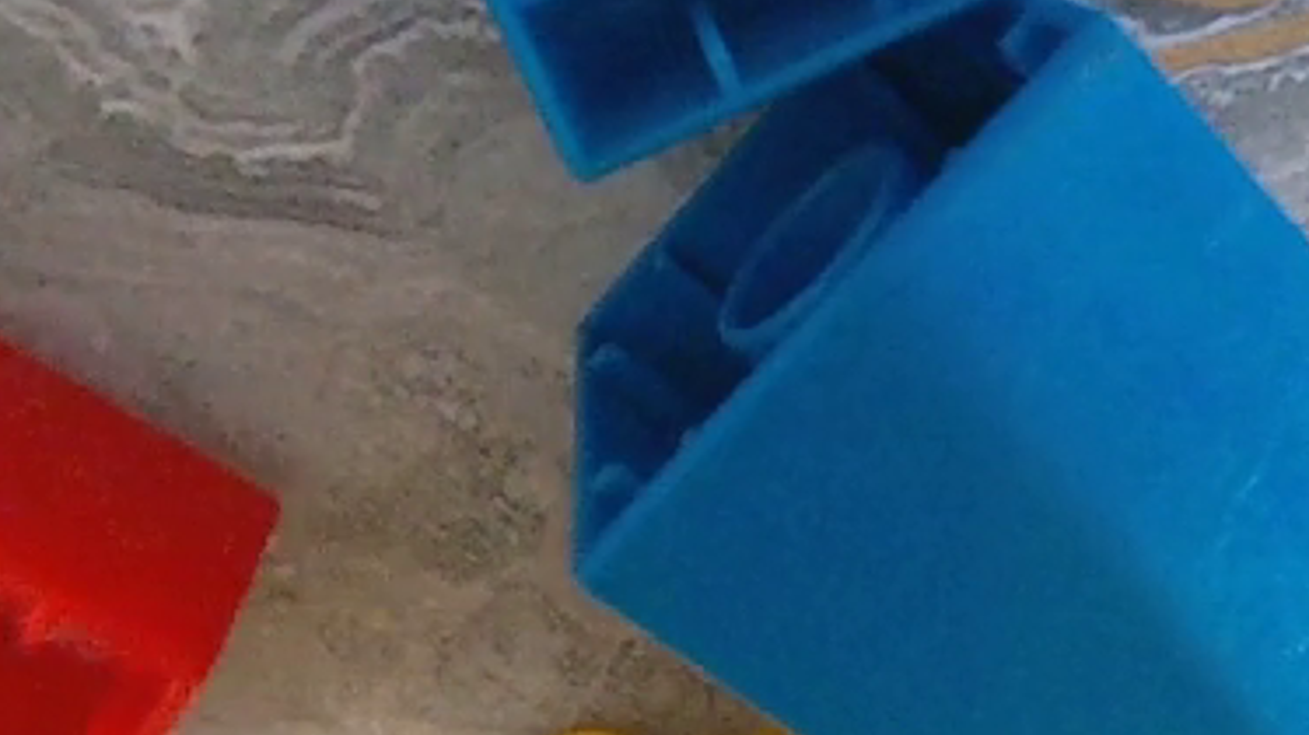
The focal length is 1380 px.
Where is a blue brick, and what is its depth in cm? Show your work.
Position in the image: (1006, 453)
Edge pixels: (769, 712), (1294, 229)
Size in pixels = sqrt((1294 - 769)^2 + (712 - 229)^2) = 713 px
Real size: about 3.1 cm
Distance from the camera = focal length * real size / size in pixels = 1380 * 3.1 / 713 = 6.0 cm
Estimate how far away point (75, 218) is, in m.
0.079
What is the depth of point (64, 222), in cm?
7.9
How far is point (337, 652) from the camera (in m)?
0.094
